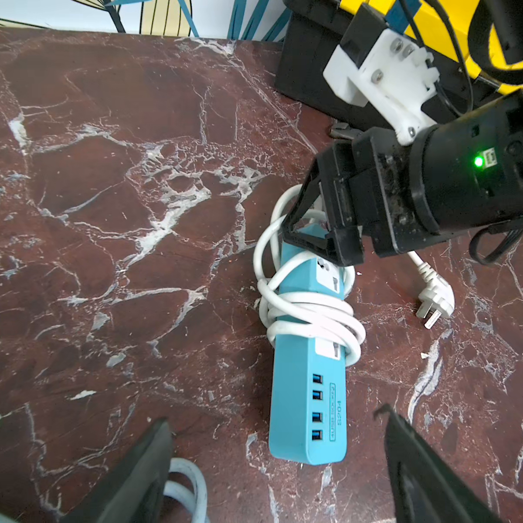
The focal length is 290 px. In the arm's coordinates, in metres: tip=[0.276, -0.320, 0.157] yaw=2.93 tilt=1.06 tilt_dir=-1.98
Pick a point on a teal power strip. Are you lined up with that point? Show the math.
Teal power strip: pixel (309, 438)
Spot straight below the gripper: (212, 443)
Error right in the picture ≈ 0.047 m
Error up in the picture ≈ 0.000 m
Picture right, in the arm's axes = (cos(yaw), sin(yaw)) = (cos(2.93), sin(2.93)) = (-0.978, 0.210)
Picture up, in the arm's axes = (-sin(yaw), cos(yaw)) = (-0.210, -0.978)
Move = error right · picture right + error up · picture up = 0.047 · (-0.978, 0.210) + 0.000 · (-0.210, -0.978) = (-0.046, 0.010) m
New position = tip + move = (0.276, -0.320) + (-0.046, 0.010) = (0.230, -0.310) m
Length of the move = √((-0.046)² + 0.010²) = 0.047 m
Lined up (within 0.02 m)? 0.047 ≥ 0.02, so no
